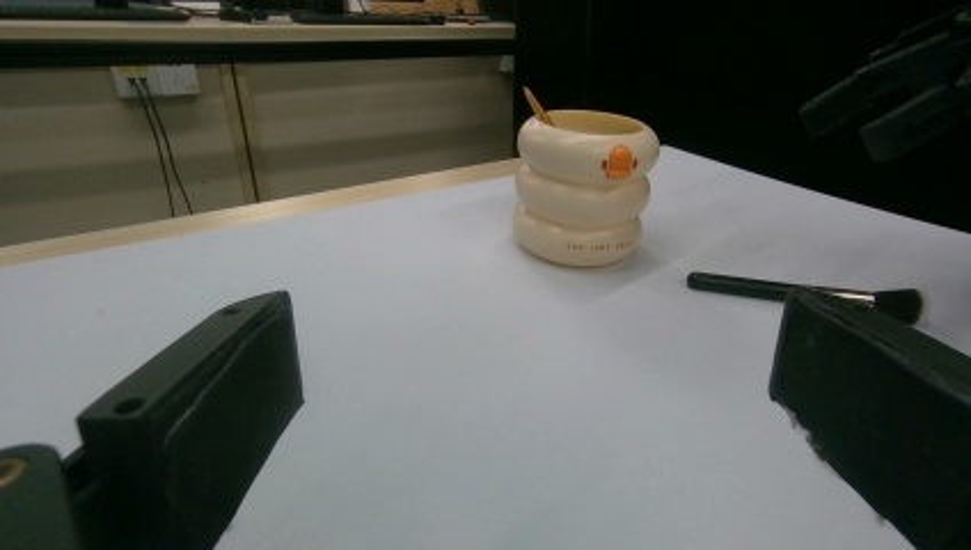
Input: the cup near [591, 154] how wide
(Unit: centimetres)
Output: approximately 9.6 centimetres
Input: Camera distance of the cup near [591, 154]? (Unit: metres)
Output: approximately 0.328 metres
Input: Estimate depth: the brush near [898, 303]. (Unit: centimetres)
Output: approximately 32.4 centimetres
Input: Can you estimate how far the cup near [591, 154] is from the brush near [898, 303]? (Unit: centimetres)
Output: approximately 22.4 centimetres
